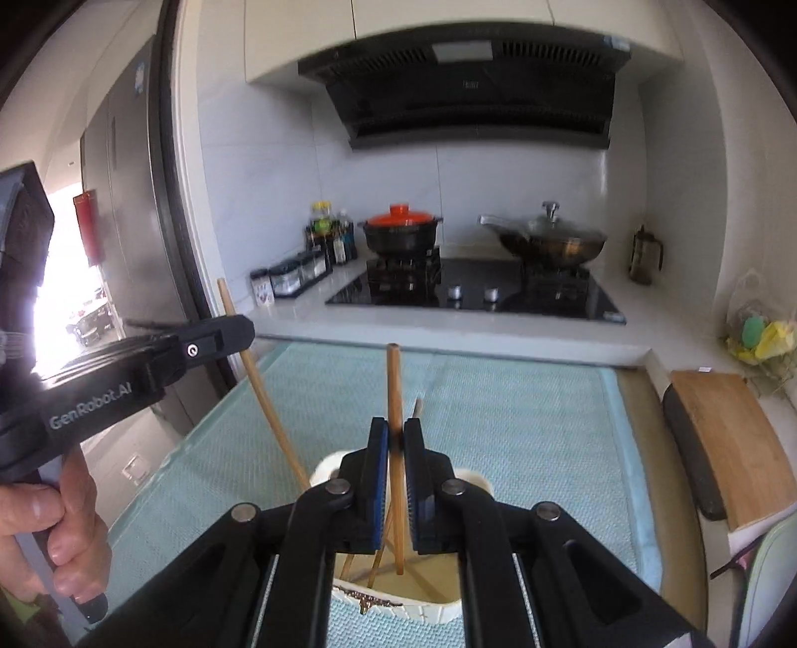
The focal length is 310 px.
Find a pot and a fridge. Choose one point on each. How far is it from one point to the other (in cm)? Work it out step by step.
Pot: pixel (402, 233), depth ≈ 78.4 cm
Fridge: pixel (148, 257), depth ≈ 74.8 cm
Offset across the image ≈ 84.7 cm
Depth offset = 78.4 - 74.8 = 3.6 cm
Total distance = sqrt(offset across the image^2 + depth offset^2) = sqrt(84.7^2 + 3.6^2) = 84.8 cm
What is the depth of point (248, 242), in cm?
80.2
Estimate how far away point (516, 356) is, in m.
0.581
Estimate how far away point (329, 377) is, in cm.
61.0
